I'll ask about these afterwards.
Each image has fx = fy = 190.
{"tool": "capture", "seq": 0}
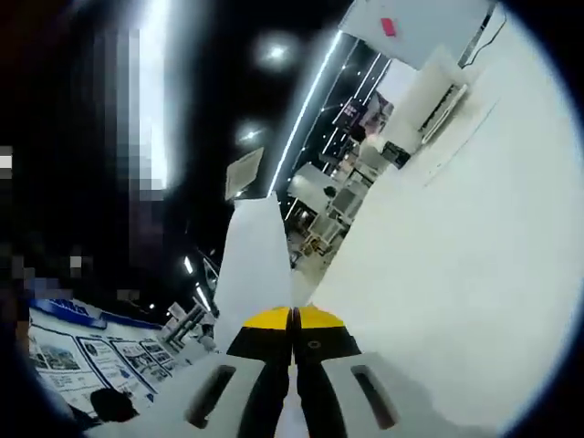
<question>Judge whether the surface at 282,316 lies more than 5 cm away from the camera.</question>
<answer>Yep</answer>
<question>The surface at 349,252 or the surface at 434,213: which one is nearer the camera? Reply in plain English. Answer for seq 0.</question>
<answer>It looks like the surface at 434,213 is nearer.</answer>
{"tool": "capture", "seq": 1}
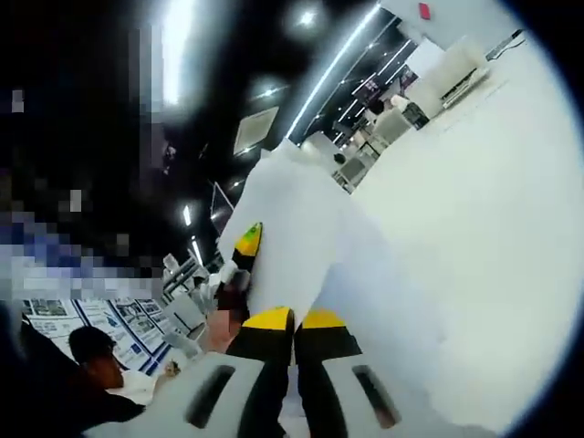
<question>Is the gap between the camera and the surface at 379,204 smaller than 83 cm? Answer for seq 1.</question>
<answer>Yep</answer>
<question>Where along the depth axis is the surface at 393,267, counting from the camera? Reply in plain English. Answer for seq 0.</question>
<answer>About 28.2 cm.</answer>
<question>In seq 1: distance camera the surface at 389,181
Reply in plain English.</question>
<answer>Roughly 43.2 cm.</answer>
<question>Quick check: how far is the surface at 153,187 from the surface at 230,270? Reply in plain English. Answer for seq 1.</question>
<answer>I get 87.0 cm.</answer>
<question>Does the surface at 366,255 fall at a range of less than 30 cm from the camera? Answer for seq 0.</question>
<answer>Nope</answer>
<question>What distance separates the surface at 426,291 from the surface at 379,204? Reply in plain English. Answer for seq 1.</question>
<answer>Estimated: 28.0 cm.</answer>
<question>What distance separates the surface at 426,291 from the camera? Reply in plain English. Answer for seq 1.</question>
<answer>Looks like 10.6 cm.</answer>
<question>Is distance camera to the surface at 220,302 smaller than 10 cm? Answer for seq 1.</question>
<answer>Nope</answer>
